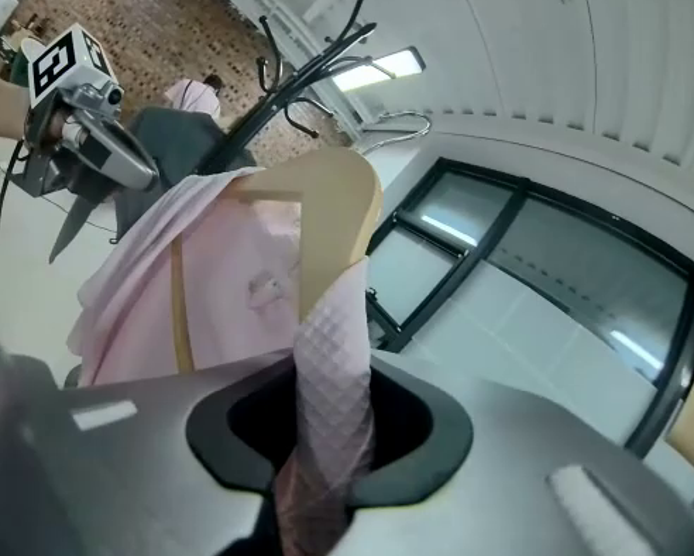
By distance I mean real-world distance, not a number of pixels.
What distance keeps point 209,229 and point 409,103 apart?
270.5 centimetres

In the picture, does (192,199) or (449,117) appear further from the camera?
(449,117)

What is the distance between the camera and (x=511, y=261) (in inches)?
53.76

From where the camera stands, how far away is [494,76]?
97.0 cm

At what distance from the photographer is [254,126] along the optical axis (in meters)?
0.397

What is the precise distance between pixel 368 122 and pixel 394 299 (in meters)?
2.254

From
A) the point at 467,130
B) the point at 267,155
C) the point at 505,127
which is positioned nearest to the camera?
the point at 505,127

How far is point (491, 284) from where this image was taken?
137.6cm

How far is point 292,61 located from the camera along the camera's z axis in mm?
1733

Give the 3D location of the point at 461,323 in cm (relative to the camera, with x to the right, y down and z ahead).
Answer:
(80.4, 33.6, 140.6)

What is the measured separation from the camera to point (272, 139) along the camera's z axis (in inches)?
89.92

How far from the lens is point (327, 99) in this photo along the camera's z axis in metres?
2.181

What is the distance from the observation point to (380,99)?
6.888 ft

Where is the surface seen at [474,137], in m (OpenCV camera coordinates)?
(1.145, -1.191, 1.462)

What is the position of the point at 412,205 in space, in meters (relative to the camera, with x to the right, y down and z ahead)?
(0.704, -0.758, 2.116)

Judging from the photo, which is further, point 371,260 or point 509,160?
point 371,260

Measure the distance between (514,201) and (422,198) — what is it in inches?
36.46

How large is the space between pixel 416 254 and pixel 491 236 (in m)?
0.632

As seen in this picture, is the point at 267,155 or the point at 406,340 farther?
the point at 267,155

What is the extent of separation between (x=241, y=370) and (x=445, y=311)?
163.6 centimetres

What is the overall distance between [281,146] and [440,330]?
277.1 centimetres

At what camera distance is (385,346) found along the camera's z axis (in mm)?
1613

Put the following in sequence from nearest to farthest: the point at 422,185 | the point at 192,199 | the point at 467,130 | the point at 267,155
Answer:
the point at 192,199, the point at 467,130, the point at 422,185, the point at 267,155
